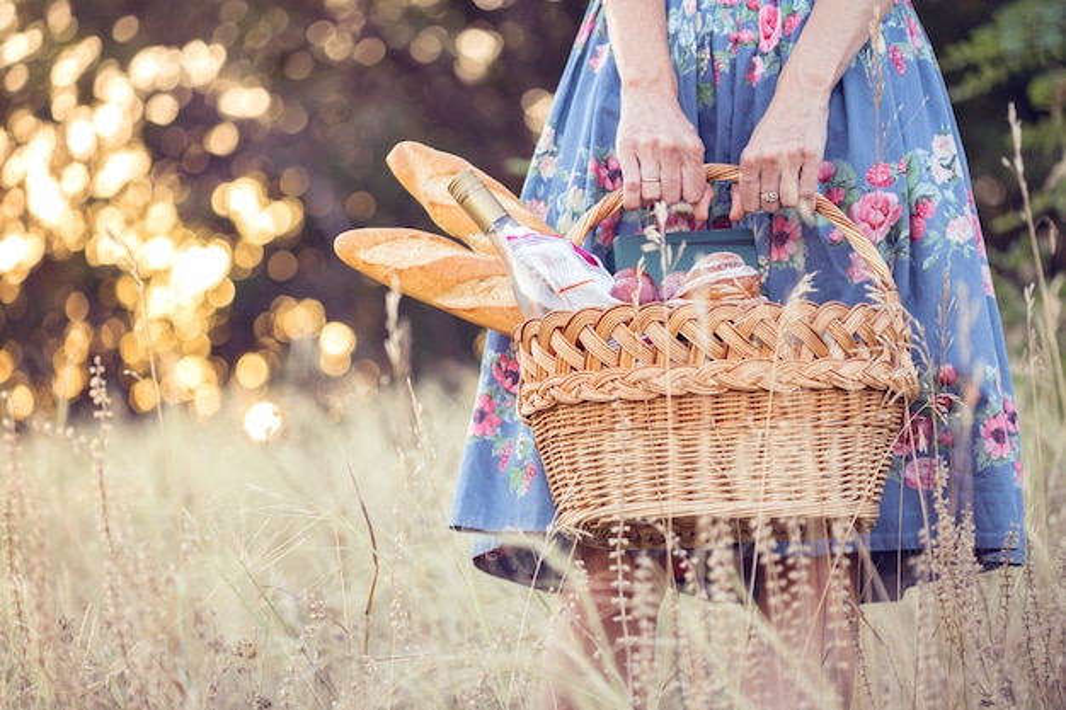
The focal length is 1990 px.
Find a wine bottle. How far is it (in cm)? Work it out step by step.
Location: (535, 256)
Edges: (450, 183), (605, 307)
Size in the image = sqrt((605 - 450)^2 + (307 - 183)^2) = 198 px
Real size: about 20.4 cm
Depth = focal length * real size / size in the image = 1990 * 20.4 / 198 = 205.0 cm
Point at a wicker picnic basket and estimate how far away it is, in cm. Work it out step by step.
Location: (716, 407)
Edges: (532, 428), (916, 380)
Size in the image = sqrt((916 - 532)^2 + (428 - 380)^2) = 387 px
Real size: about 37.3 cm
Depth = focal length * real size / size in the image = 1990 * 37.3 / 387 = 191.8 cm
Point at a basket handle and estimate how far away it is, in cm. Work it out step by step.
Location: (733, 177)
Edges: (593, 205), (879, 252)
Size in the image = sqrt((879 - 593)^2 + (252 - 205)^2) = 290 px
Real size: about 29.9 cm
Depth = focal length * real size / size in the image = 1990 * 29.9 / 290 = 205.2 cm
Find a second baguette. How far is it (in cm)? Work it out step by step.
Location: (435, 273)
Edges: (339, 235), (520, 312)
Size in the image = sqrt((520 - 339)^2 + (312 - 235)^2) = 197 px
Real size: about 20.6 cm
Depth = focal length * real size / size in the image = 1990 * 20.6 / 197 = 208.1 cm
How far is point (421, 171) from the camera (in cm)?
224.0
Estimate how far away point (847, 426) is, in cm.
192.7
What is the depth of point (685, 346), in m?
1.916
